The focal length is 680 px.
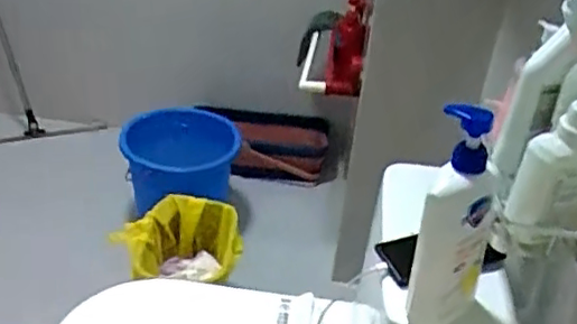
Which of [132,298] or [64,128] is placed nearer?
[132,298]

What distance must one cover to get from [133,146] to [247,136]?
433 millimetres

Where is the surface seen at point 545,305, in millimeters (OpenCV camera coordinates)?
(369, 207, 980)

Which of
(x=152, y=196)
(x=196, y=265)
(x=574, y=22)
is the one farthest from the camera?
(x=152, y=196)

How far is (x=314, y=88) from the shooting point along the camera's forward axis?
1.866 meters

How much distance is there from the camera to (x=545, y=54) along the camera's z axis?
85.2 cm

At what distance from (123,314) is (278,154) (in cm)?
101.2

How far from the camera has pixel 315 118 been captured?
2092 millimetres

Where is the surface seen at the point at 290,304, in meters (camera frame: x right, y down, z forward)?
(0.004, 0.259, 1.231)

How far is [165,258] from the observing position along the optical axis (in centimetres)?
160.9

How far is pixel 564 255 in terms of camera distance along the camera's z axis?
908 mm

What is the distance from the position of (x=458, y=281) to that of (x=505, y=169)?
7.69 inches

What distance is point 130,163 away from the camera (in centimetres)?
184.3

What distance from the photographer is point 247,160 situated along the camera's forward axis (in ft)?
7.105

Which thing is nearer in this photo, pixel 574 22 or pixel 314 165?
pixel 574 22

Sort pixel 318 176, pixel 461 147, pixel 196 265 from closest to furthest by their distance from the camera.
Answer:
pixel 461 147
pixel 196 265
pixel 318 176

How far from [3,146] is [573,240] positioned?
5.923ft

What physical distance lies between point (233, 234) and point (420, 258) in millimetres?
800

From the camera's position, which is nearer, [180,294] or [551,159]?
[551,159]

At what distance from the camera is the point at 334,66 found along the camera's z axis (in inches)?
80.50

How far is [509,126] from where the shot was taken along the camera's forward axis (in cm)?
88.3

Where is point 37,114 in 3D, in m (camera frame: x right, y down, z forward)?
(-0.830, -0.156, 2.224)

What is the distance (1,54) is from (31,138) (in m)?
0.288
